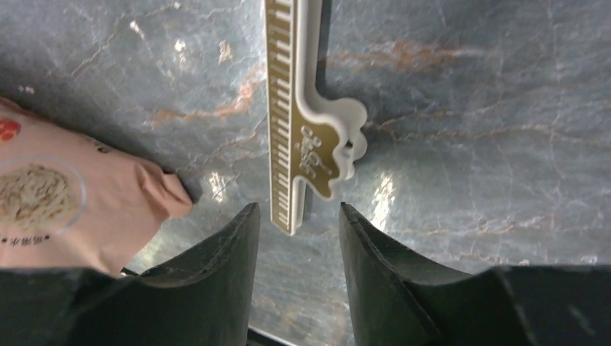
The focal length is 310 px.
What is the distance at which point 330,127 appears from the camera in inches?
4.99

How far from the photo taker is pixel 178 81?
6.29 inches

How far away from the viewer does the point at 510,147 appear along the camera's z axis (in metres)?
0.121

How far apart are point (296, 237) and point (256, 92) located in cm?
10.9

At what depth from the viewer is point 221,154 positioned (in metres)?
0.185

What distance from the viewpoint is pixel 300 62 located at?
0.117 meters

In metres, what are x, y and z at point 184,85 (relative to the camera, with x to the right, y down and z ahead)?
(-0.062, -0.045, 0.160)

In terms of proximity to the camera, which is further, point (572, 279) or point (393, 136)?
point (393, 136)

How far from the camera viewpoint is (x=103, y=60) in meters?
0.169

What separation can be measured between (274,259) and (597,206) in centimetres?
19.5

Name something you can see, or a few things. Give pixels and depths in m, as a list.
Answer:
- gold-and-white bag clip [298, 136]: 0.140 m

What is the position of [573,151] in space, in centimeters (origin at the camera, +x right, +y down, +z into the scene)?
(9.8, -0.8, 11.4)

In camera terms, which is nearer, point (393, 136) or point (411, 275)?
point (411, 275)

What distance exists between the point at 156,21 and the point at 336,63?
0.280ft

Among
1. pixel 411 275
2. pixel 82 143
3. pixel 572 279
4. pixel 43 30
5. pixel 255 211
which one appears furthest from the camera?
pixel 82 143

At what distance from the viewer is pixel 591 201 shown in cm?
12.4

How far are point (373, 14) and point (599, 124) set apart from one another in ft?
0.278

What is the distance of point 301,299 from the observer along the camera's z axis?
0.277m
